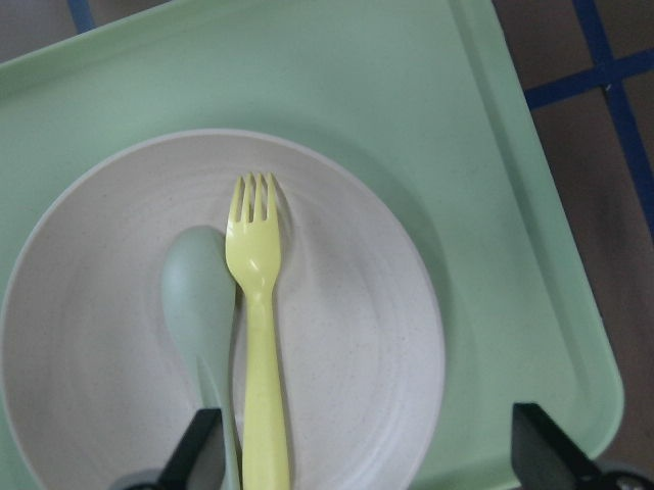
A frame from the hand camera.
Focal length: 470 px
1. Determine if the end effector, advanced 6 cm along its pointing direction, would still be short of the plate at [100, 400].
yep
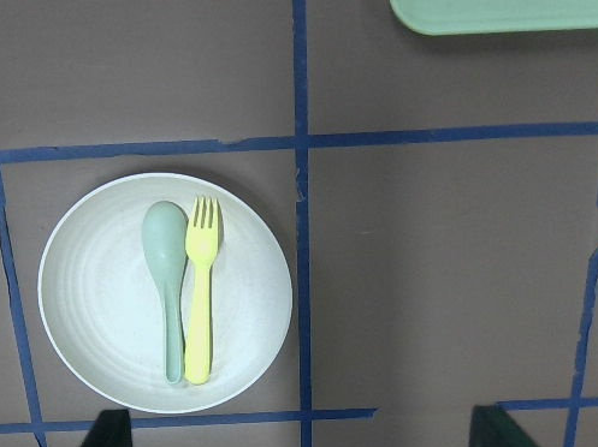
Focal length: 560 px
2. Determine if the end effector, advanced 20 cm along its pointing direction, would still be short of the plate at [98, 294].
yep
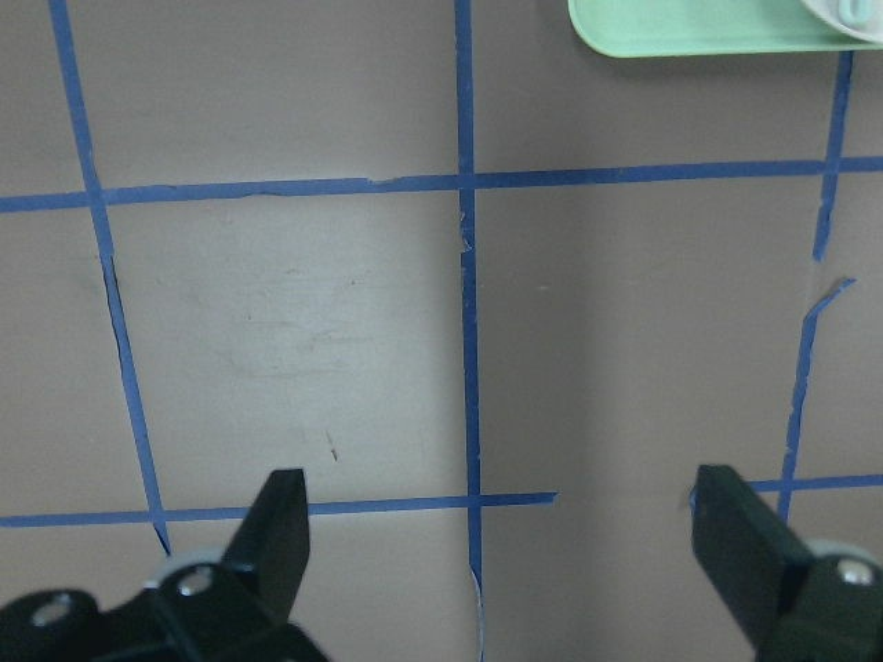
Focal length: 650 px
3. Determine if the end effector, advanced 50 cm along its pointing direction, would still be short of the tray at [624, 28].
nope
